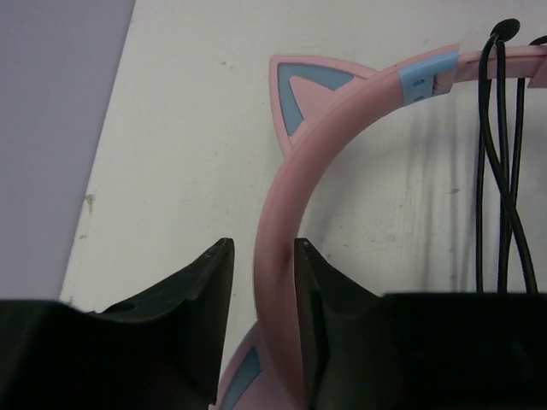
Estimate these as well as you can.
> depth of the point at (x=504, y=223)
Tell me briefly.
Its depth is about 145 millimetres.
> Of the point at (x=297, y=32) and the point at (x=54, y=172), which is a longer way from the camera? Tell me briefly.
It's the point at (x=54, y=172).
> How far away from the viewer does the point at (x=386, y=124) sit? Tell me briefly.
Somewhere near 178 millimetres.
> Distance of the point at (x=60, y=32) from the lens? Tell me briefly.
The depth is 248 millimetres.
